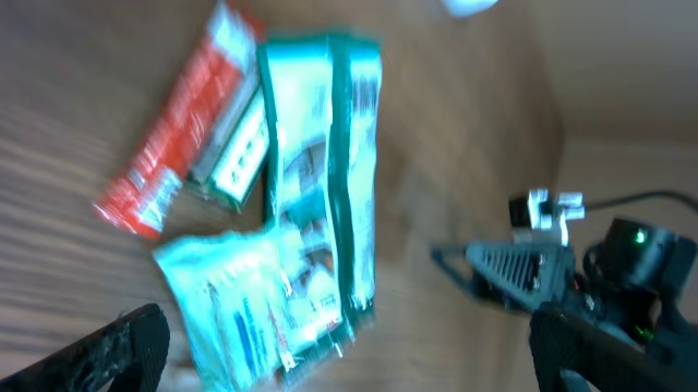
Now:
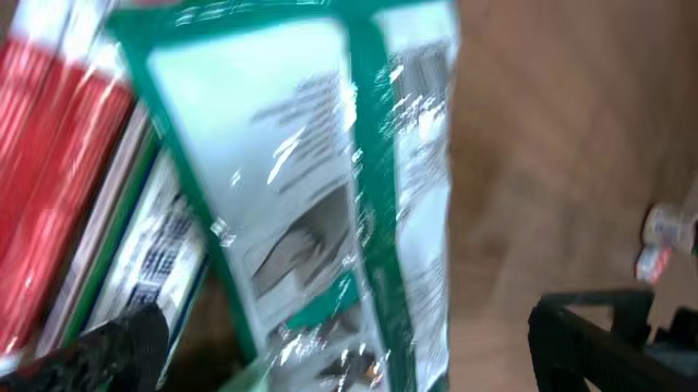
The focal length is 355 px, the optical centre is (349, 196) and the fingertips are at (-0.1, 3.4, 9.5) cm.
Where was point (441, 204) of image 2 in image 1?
[371, 169]
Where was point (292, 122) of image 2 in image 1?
[310, 102]
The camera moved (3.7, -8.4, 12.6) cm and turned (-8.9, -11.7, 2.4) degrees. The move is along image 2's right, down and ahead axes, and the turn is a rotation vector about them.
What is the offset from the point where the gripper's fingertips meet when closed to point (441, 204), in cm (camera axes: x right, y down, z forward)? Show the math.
Match in image 1: (371, 169)
Lens distortion: small
Corrected for the turn = (371, 169) rotated by (8.9, 11.7, -2.4) degrees = (445, 108)
Shift in y = 108 − 204 = -96 px
Pixels from centre = 108 − 196 = -88 px
Depth = (focal length × move down − pixels from centre × move ahead) / shift = (355 × (-8.4) − (-88) × 12.6) / (-96) = (-2982 − (-1108.8)) / (-96) = -1873.2 / (-96) = 19.5 cm
Right of the camera = (x − centre x) × depth / focal length = (441 − 349) × 19.5 / 355 = 5.1 cm
Down from the camera = (y − centre y) × depth / focal length = (204 − 196) × 19.5 / 355 = 0.4 cm
Offset = (right, down, depth) − fingertips = (5.1, 0.4, 19.5) − (-0.1, 3.4, 9.5) = (5.2, -3.0, 10.0) cm
Between the fingers? no
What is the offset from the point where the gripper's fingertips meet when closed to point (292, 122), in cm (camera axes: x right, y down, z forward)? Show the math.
Match in image 1: (310, 102)
Lens distortion: small
Corrected for the turn = (310, 102) rotated by (8.9, 11.7, -2.4) degrees = (377, 40)
Shift in x = 377 − 292 = 85 px
Pixels from centre = 377 − 349 = 28 px
Depth = (focal length × move right − pixels from centre × move ahead) / shift = (355 × 3.7 − 28 × 12.6) / 85 = (1313.5 − 352.8) / 85 = 960.7 / 85 = 11.3 cm
Right of the camera = (x − centre x) × depth / focal length = (292 − 349) × 11.3 / 355 = -1.8 cm
Down from the camera = (y − centre y) × depth / focal length = (122 − 196) × 11.3 / 355 = -2.4 cm
Offset = (right, down, depth) − fingertips = (-1.8, -2.4, 11.3) − (-0.1, 3.4, 9.5) = (-1.7, -5.8, 1.8) cm
Between the fingers? no
